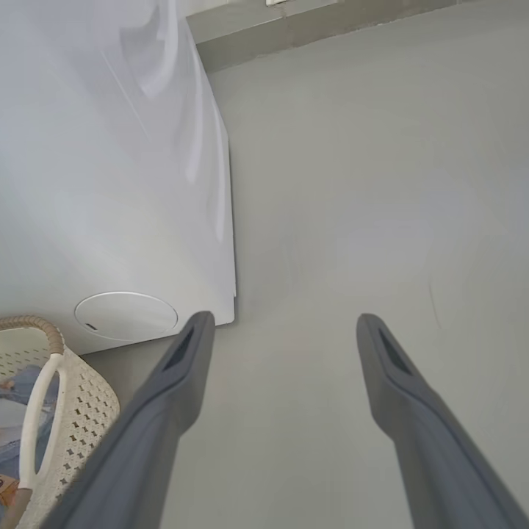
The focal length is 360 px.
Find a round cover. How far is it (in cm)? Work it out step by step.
Position in the image: (126, 317)
Edges: (75, 318), (178, 318)
Span in the image = 178 - 75 = 103 px
Real span: about 10.7 cm
Distance from the camera = focal length * real span / span in the image = 360 * 10.7 / 103 = 37.4 cm
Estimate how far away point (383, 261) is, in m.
0.438
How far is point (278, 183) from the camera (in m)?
0.570
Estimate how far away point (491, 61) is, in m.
0.620
